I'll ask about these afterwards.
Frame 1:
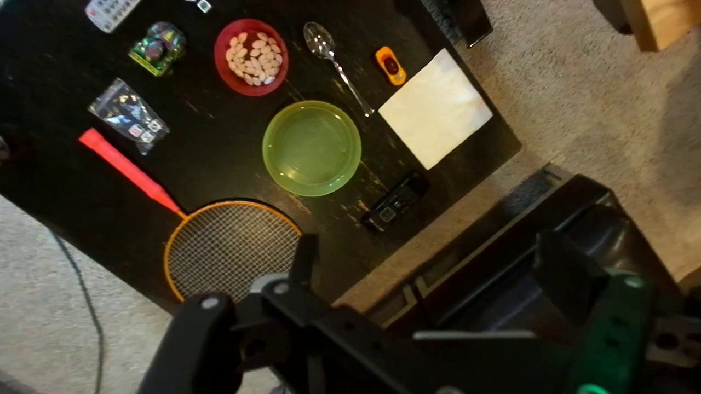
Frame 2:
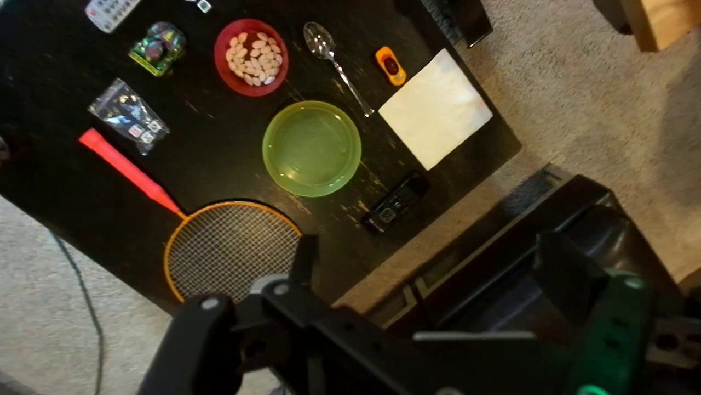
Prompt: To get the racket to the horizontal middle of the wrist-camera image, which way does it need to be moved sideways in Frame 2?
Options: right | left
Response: right

